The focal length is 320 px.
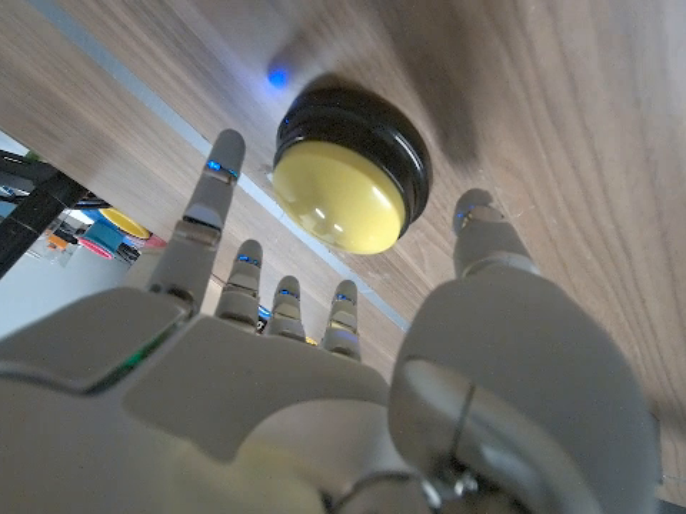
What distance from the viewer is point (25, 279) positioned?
1.650m

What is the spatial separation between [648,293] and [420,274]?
133 mm

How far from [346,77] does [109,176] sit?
12.01 inches

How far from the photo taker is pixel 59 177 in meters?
0.406

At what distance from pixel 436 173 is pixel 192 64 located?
0.448 ft

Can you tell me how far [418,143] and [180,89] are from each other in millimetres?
140

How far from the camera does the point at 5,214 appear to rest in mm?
486

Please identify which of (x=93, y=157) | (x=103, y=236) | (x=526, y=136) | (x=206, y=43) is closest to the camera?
(x=526, y=136)

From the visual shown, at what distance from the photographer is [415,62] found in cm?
12.3

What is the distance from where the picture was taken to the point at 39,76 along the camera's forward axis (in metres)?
0.232

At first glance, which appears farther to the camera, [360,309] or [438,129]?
[360,309]

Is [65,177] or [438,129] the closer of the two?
[438,129]

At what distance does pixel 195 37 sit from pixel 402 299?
232 mm

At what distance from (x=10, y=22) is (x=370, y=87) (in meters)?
0.226

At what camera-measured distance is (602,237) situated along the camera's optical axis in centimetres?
15.3

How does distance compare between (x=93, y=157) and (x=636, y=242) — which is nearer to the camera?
(x=636, y=242)

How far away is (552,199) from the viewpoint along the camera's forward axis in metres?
0.147

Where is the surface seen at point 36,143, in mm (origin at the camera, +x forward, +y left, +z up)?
(332, 310, 106)

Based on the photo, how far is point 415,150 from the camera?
5.59 inches

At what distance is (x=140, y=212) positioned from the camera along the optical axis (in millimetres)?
378

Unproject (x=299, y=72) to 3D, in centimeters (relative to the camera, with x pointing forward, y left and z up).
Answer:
(14.7, 2.0, 7.8)

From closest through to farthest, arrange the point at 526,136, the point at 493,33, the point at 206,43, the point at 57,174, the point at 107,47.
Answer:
the point at 493,33 → the point at 526,136 → the point at 206,43 → the point at 107,47 → the point at 57,174

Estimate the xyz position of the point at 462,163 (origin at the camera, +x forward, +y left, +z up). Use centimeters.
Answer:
(15.1, -5.7, 4.1)
